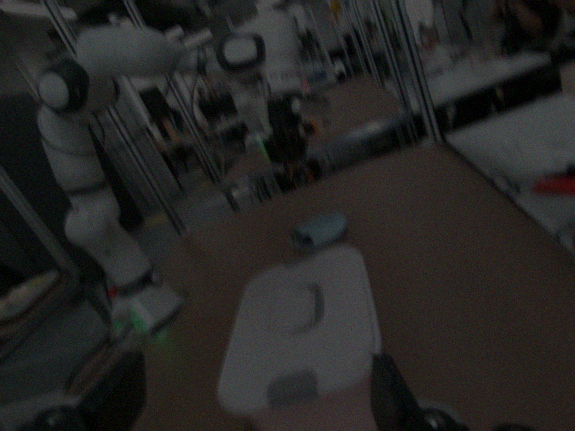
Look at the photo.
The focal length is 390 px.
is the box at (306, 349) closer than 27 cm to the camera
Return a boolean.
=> false
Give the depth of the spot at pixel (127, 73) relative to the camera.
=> ~82.7 cm
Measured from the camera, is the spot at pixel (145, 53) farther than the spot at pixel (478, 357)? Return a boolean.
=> true
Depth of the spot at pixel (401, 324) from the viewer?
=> ~70.9 cm
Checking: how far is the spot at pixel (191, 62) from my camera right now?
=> ~82.3 cm
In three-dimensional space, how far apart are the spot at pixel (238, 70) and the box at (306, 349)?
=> ~55.0 cm
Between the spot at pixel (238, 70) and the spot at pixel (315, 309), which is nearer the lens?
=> the spot at pixel (315, 309)
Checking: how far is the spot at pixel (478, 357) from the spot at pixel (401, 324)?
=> ~15.5 cm
